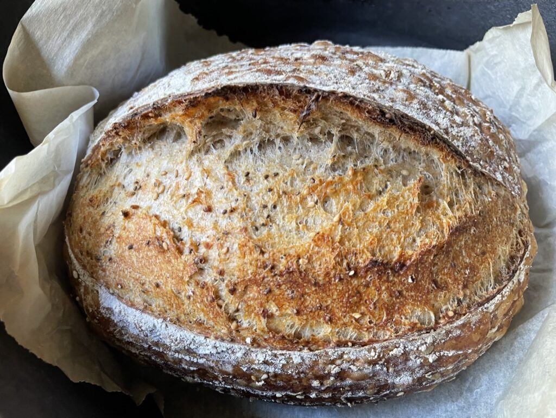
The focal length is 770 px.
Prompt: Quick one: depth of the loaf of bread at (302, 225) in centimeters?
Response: The loaf of bread at (302, 225) sits about 39.6 cm away.

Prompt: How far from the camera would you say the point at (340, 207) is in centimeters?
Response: Somewhere near 39.8 cm.

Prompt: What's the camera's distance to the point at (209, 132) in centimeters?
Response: Roughly 41.5 cm from the viewpoint.

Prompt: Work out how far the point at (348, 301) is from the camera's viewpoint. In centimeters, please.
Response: Close to 39.4 cm.

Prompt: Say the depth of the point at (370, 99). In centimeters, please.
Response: It's 39.7 cm away.

